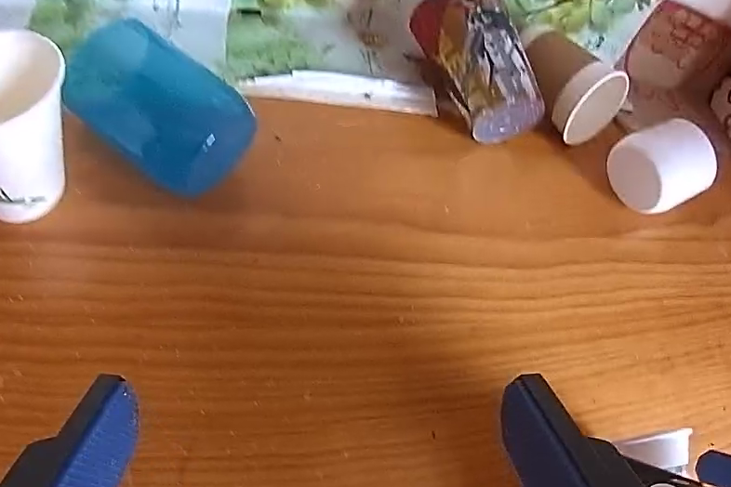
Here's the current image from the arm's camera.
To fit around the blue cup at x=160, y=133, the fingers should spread 0.064m.
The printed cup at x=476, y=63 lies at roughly 0.354m from the camera.
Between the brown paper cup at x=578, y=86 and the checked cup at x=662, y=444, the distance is 0.256m.
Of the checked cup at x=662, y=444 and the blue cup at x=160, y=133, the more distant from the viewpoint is the blue cup.
